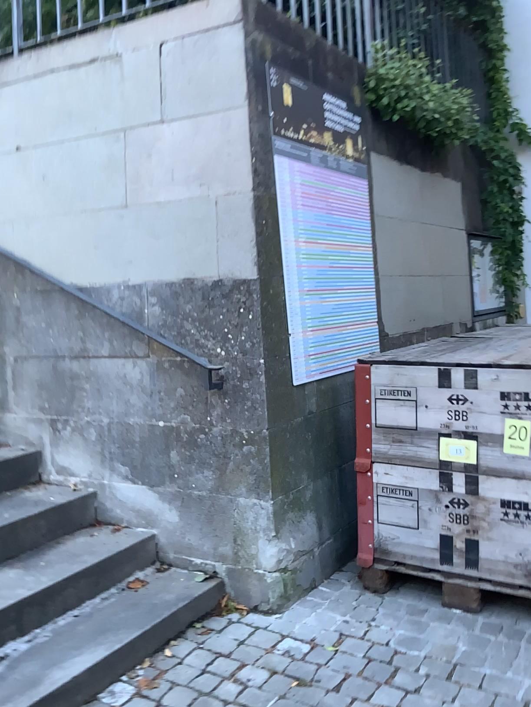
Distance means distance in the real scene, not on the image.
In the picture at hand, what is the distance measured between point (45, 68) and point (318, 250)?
1466mm

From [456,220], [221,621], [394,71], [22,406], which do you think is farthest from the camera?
[456,220]

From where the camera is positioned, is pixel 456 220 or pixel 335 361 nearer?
pixel 335 361

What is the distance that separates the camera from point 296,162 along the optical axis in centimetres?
291

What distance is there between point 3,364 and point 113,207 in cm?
98

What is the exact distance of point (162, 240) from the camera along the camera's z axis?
9.25ft

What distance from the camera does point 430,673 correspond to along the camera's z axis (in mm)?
2225

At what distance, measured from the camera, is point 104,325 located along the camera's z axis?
298cm

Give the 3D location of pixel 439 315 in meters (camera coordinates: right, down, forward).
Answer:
(1.10, -0.24, 4.41)

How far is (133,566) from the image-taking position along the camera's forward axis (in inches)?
108

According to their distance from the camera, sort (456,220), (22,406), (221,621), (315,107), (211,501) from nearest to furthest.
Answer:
(221,621) → (211,501) → (315,107) → (22,406) → (456,220)

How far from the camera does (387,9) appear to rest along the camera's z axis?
4.22m

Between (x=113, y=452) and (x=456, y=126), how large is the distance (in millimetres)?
2733

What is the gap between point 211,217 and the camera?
2.70m

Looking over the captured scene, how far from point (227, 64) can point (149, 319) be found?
3.39 feet

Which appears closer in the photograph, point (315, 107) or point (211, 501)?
point (211, 501)

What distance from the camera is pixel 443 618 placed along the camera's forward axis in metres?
2.57

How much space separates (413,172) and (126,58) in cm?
189

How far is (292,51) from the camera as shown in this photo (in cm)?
291

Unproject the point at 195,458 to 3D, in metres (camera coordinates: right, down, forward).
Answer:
(-0.28, 0.42, 2.80)

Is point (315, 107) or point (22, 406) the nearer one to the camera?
point (315, 107)

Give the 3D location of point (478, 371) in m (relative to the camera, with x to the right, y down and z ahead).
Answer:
(0.78, 0.06, 2.57)

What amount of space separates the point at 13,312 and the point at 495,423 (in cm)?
219
